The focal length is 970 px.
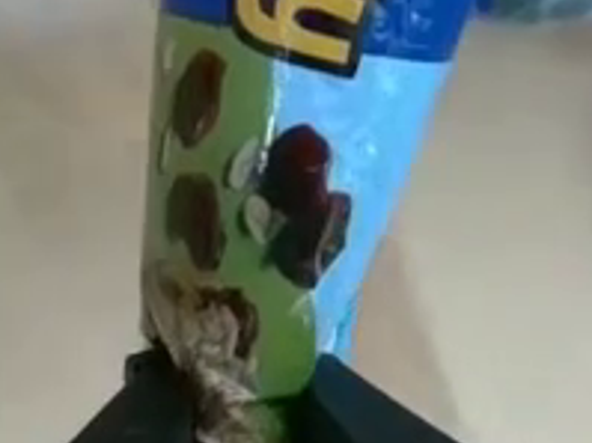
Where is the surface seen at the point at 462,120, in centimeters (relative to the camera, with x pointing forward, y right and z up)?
(15.4, 2.5, 1.5)

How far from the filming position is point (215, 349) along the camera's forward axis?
9.3 cm

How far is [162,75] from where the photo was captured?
0.307 feet

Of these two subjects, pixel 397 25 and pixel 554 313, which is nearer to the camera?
pixel 397 25

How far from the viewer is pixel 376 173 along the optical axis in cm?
9.0

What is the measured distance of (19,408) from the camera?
0.534ft

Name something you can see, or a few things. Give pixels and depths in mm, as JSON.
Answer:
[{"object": "Quaker Chewy bar", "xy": [337, 40], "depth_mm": 86}]

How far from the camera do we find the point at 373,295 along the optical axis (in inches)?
6.32

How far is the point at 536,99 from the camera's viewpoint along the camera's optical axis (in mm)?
153

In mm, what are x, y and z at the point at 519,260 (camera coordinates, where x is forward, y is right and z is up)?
(160, 35, -6)

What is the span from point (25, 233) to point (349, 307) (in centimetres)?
7.7

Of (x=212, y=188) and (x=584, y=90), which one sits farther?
(x=584, y=90)

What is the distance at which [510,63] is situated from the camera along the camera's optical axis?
152 mm

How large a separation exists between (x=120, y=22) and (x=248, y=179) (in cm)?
6.7

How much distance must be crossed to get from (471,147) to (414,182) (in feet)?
0.03

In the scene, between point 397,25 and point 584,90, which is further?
point 584,90

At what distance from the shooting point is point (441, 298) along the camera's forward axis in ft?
0.53
